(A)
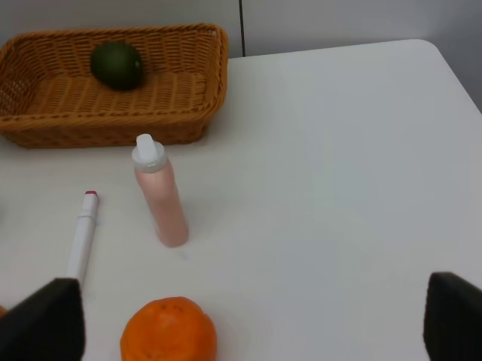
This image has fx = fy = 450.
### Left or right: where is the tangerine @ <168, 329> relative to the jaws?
left

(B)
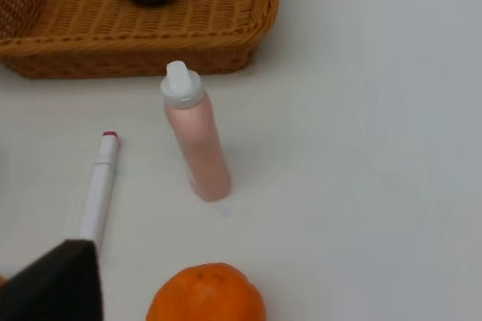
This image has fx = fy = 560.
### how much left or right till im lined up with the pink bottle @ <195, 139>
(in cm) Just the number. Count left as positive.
7.1

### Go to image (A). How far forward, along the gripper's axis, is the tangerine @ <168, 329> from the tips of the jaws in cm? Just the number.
17.3

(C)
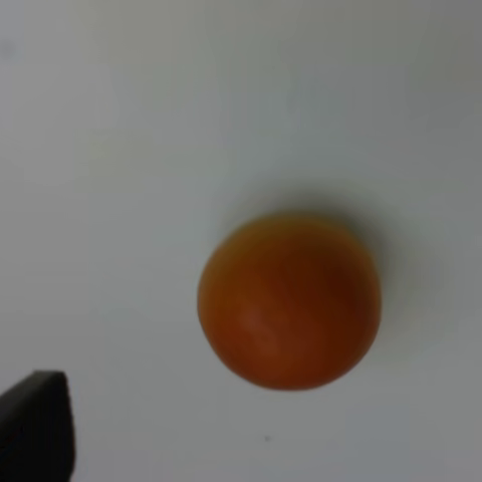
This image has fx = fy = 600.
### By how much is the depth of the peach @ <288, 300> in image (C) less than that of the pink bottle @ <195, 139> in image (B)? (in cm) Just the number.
19.0

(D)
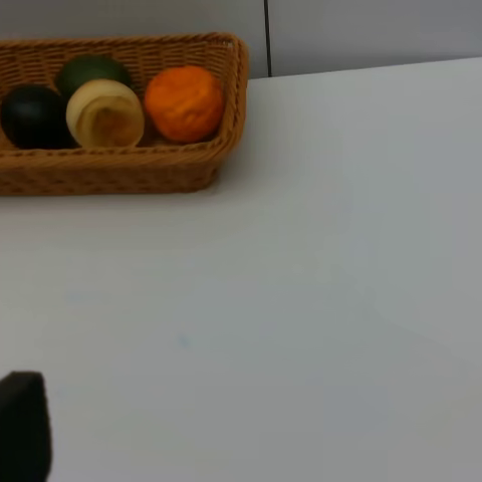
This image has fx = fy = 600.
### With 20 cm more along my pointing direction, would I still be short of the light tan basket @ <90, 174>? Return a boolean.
true

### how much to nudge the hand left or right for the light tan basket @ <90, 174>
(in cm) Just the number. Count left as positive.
14.6

